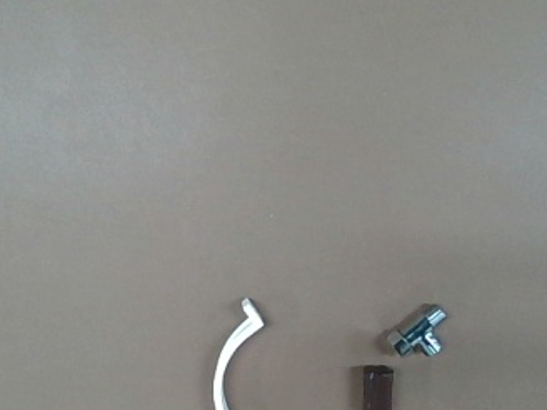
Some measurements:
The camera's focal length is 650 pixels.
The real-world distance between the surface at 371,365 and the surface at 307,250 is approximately 130 millimetres.
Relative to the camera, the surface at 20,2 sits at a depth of 603 millimetres.
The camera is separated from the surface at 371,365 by 623 millimetres.
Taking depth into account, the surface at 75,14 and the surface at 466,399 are 522 millimetres apart.
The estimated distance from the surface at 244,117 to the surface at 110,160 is 131 millimetres.
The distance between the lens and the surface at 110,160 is 611 millimetres.
